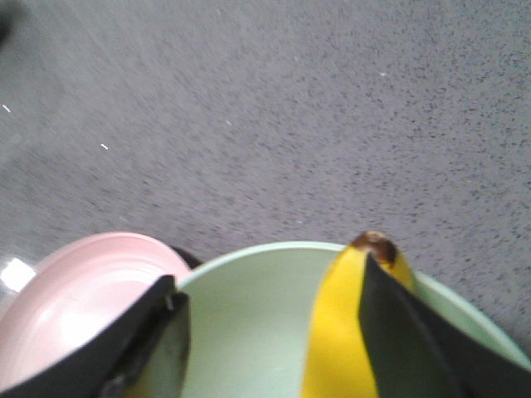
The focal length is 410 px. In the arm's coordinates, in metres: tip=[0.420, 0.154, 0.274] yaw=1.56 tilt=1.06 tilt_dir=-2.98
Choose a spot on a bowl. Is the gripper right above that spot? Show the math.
Bowl: pixel (251, 294)
Spot straight below the gripper: (322, 364)
Offset right in the picture ~ -0.041 m
Offset up in the picture ~ 0.049 m
Picture right, in the arm's axes = (cos(yaw), sin(yaw)) = (cos(1.56), sin(1.56)) = (0.011, 1.000)
Picture up, in the arm's axes = (-sin(yaw), cos(yaw)) = (-1.000, 0.011)
Move = offset right * picture right + offset up * picture up = -0.041 * (0.011, 1.000) + 0.049 * (-1.000, 0.011) = (-0.049, -0.040) m
Goal = tip + move = (0.420, 0.154) + (-0.049, -0.040) = (0.371, 0.114) m
Length of the move = sqrt((-0.049)**2 + (-0.040)**2) = 0.063 m
Lined up (within 0.02 m)? 0.063 >= 0.02, so no
